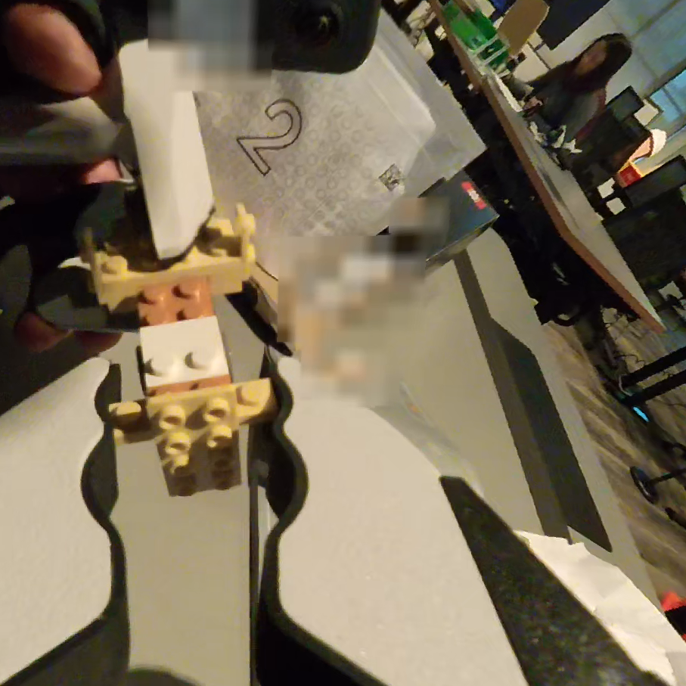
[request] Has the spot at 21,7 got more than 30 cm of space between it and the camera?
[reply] No.
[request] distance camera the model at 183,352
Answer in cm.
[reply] 12.3 cm.
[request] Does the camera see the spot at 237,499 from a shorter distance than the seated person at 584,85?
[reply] Yes.
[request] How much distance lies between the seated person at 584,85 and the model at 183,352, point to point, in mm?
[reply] 3943 mm.
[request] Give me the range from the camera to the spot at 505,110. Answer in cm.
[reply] 313.1 cm.
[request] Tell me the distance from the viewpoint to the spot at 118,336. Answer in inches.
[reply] 7.8 in.
